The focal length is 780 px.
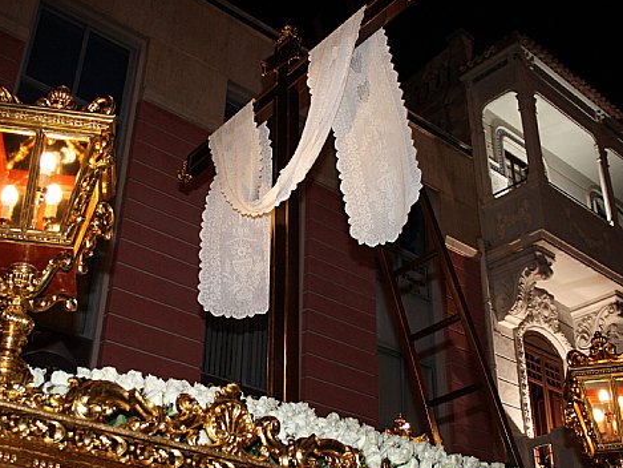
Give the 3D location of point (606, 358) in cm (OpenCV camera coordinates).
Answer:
(135, 57, 355)

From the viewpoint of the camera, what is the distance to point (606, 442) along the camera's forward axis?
133 inches

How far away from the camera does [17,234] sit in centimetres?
200

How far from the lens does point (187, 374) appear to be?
18.7 feet

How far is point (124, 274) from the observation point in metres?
5.70

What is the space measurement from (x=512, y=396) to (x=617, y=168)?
450 centimetres

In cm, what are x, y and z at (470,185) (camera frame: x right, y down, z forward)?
(189, -58, 924)

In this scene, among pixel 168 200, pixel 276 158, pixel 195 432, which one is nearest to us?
pixel 195 432

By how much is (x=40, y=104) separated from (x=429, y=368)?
21.0 feet

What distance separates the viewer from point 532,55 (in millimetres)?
9350

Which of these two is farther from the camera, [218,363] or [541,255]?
[541,255]

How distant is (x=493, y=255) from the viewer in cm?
861

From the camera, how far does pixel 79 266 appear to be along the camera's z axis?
212 centimetres

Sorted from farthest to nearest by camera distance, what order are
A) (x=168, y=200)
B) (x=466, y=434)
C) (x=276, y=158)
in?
(x=466, y=434), (x=168, y=200), (x=276, y=158)

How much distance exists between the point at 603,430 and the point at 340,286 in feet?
13.2

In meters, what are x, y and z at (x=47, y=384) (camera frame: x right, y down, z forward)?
(-0.69, 0.39, 2.02)

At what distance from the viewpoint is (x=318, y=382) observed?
255 inches

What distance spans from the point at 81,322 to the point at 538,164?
206 inches

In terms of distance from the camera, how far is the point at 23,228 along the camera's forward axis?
6.61 ft

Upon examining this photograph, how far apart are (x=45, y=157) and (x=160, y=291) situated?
150 inches

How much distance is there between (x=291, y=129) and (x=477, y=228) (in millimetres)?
5297

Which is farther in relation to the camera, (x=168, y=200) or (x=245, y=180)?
(x=168, y=200)

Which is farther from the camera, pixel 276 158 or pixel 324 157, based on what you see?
pixel 324 157
